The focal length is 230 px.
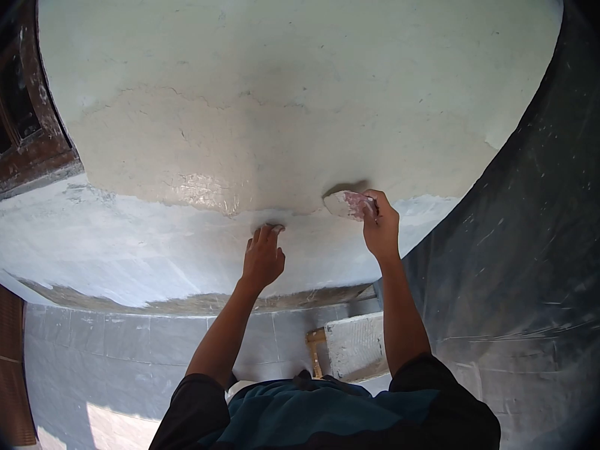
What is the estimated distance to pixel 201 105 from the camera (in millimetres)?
252

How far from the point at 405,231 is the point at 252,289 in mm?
484

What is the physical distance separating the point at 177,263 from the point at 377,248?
1.799 feet

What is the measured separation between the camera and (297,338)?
125.1 cm

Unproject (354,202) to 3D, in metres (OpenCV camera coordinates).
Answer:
(0.103, -0.043, 0.430)

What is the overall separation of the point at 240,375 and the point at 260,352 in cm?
18.0

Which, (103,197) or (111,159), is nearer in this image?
(111,159)

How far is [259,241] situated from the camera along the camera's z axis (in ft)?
1.611

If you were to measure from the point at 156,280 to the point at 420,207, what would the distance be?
2.902 feet

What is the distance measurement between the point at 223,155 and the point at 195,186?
8.5 cm

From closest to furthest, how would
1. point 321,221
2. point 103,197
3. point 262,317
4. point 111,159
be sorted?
point 111,159 < point 103,197 < point 321,221 < point 262,317

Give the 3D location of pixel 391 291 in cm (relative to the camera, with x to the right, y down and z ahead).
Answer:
(16.8, 12.1, 38.6)

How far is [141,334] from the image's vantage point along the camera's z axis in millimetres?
1090

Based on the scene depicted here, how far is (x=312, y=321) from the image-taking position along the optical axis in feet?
4.354

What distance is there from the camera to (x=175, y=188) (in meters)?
0.365

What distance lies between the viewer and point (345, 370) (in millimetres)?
765

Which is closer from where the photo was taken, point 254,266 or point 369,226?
point 369,226

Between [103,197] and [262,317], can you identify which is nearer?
[103,197]

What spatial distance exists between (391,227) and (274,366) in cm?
112.5

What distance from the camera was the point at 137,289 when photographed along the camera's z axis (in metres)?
0.755

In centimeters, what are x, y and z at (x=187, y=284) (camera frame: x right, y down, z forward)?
(-41.1, 21.5, 75.4)

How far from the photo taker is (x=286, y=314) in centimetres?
133.2

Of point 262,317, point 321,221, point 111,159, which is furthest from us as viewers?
point 262,317
